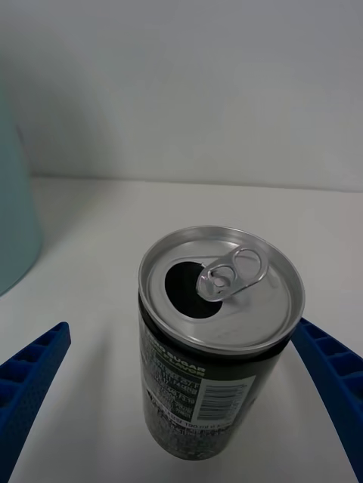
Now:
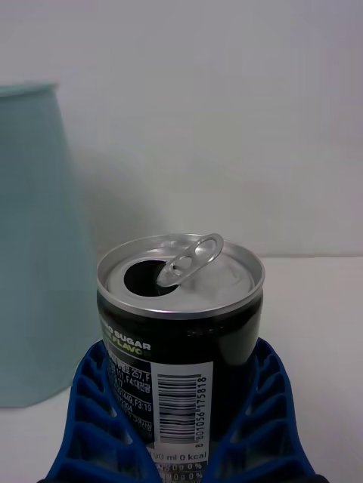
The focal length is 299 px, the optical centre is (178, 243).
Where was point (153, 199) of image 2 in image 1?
[103, 103]
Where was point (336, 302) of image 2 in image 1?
[297, 230]
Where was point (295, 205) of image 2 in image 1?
[264, 125]
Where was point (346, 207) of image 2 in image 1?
[317, 133]
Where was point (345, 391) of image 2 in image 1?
[305, 312]
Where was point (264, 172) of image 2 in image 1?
[235, 79]
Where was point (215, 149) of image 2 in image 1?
[181, 41]
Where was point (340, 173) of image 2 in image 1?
[317, 90]
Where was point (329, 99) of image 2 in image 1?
out of view
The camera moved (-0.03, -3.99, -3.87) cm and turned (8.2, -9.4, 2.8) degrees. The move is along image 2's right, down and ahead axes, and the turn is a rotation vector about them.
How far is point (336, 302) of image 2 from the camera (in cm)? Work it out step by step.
Same point in image 1: (297, 230)
Lens distortion: small
Corrected for the turn = (297, 230) rotated by (-8.2, 9.4, -2.8) degrees = (359, 266)
Shift in y = 266 − 302 = -36 px
Pixels from centre = 266 − 243 = 23 px
Depth = (focal length × move down − pixels from centre × move ahead) / shift = (299 × (-3.99) − 23 × (-3.87)) / (-36) = (-1193.01 − (-89.01)) / (-36) = -1104 / (-36) = 30.7 cm
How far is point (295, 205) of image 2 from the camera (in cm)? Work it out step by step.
Same point in image 1: (264, 125)
Lens distortion: small
Corrected for the turn = (264, 125) rotated by (-8.2, 9.4, -2.8) degrees = (310, 161)
Shift in y = 161 − 205 = -44 px
Pixels from centre = 161 − 243 = -82 px
Depth = (focal length × move down − pixels from centre × move ahead) / shift = (299 × (-3.99) − (-82) × (-3.87)) / (-44) = (-1193.01 − 317.34) / (-44) = -1510.35 / (-44) = 34.3 cm
